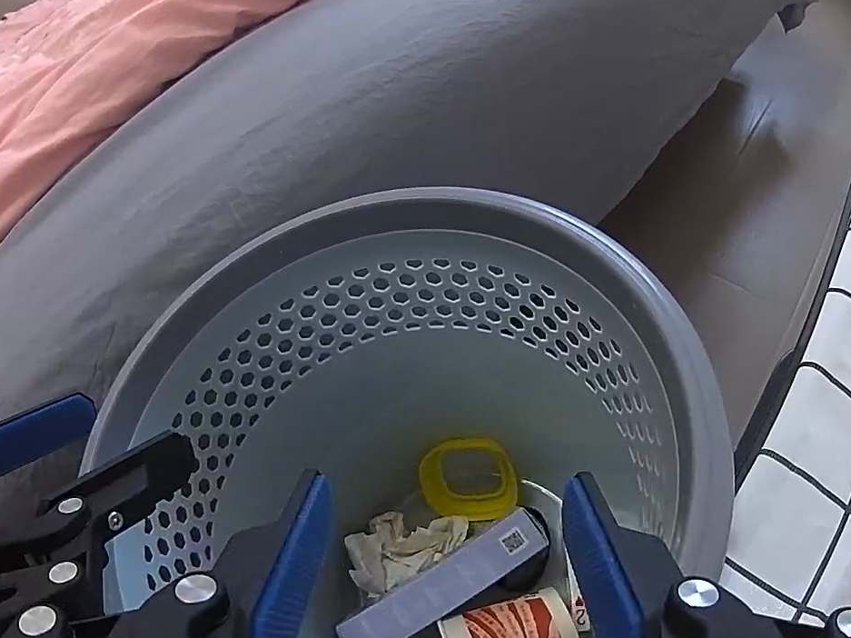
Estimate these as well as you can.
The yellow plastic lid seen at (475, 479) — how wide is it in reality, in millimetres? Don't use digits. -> Seventy-four millimetres.
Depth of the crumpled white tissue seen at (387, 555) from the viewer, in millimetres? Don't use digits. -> Three hundred eighty-eight millimetres.
